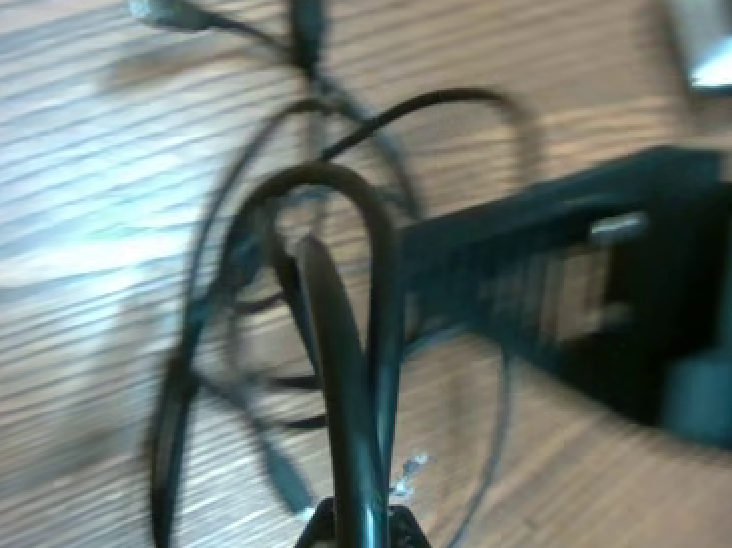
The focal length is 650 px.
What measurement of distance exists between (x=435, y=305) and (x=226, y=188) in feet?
0.449

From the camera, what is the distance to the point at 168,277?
260 millimetres

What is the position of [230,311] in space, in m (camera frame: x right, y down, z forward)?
(-0.056, 0.016, 0.270)

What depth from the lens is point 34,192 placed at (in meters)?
0.242

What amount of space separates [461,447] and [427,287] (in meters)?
0.165

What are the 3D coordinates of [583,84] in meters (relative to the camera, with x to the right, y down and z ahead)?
(0.124, -0.108, 0.373)

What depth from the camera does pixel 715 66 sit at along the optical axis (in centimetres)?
16.0

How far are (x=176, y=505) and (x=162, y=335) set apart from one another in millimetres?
67

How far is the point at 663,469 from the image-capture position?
37.2 centimetres

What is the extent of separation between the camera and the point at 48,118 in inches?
9.74

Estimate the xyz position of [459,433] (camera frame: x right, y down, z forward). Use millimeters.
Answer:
(46, 78, 313)

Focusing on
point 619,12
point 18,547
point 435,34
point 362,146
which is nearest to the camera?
point 18,547

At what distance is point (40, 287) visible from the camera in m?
0.239

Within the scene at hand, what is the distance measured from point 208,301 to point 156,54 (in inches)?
4.04

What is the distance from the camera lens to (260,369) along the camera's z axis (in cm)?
27.3

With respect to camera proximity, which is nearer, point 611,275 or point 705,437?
point 705,437

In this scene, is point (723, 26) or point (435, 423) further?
point (435, 423)

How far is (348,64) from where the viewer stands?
0.307 m

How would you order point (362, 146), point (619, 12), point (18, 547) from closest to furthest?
1. point (18, 547)
2. point (362, 146)
3. point (619, 12)

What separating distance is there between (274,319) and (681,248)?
17.5 cm

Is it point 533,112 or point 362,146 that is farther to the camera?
point 533,112

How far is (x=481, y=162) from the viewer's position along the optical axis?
0.336 meters

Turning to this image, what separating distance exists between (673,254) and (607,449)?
0.242 m
